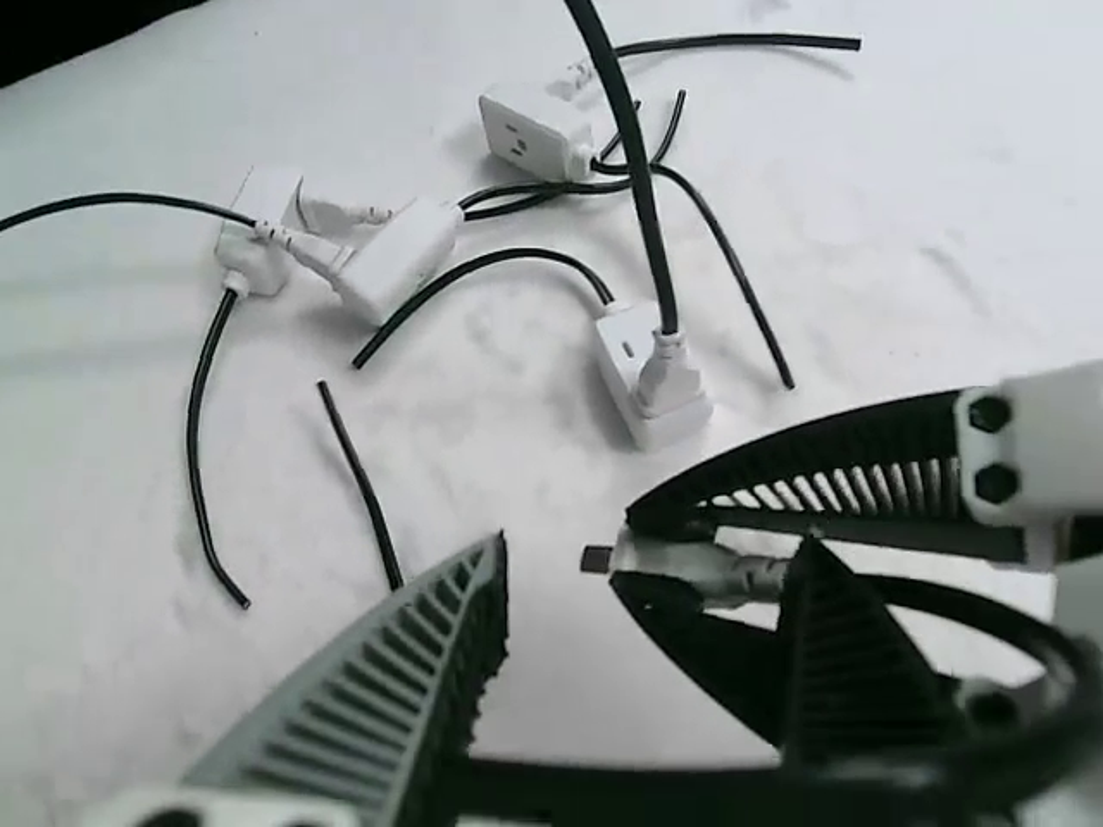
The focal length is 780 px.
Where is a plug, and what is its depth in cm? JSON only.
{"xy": [648, 371], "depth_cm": 25.1}
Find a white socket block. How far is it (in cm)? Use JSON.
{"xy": [626, 331], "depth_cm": 27.6}
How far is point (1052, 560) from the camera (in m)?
0.111
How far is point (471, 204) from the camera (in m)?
0.328
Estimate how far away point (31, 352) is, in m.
0.317
